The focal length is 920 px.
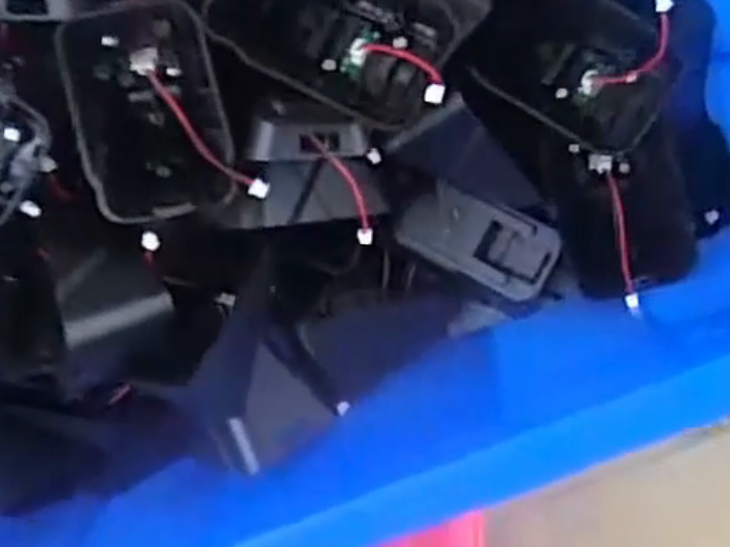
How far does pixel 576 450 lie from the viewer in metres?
0.307

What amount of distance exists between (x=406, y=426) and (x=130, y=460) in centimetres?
12.7

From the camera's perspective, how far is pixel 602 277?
13.68 inches

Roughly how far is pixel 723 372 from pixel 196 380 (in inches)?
6.93

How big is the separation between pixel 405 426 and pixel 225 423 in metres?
0.066

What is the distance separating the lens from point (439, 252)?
352 mm

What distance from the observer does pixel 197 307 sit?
0.333 m

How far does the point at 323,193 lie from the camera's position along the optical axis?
31.3 centimetres

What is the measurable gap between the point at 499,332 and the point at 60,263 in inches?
6.89

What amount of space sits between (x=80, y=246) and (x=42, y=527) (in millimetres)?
143

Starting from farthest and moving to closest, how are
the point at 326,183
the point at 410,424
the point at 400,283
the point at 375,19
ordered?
the point at 400,283
the point at 410,424
the point at 326,183
the point at 375,19

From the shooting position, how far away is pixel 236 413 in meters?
0.339

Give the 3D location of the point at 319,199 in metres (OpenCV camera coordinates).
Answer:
(-0.016, -0.026, 0.312)

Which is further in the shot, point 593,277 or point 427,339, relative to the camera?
point 427,339

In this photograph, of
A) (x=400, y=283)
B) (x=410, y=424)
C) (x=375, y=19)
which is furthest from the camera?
(x=400, y=283)

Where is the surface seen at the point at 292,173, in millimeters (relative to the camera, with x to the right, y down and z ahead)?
(-25, -34, 309)

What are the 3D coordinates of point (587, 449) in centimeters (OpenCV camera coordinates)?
(7.1, 5.6, 30.8)

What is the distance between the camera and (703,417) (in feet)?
0.989

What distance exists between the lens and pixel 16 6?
274 millimetres

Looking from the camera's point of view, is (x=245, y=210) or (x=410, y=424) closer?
(x=245, y=210)

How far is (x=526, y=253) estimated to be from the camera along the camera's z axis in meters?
0.355

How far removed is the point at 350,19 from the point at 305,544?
0.579ft

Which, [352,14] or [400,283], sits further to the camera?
[400,283]
